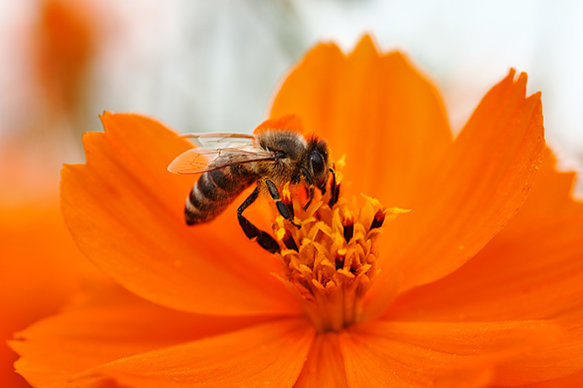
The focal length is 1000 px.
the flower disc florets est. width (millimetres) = 8
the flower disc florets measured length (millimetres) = 11
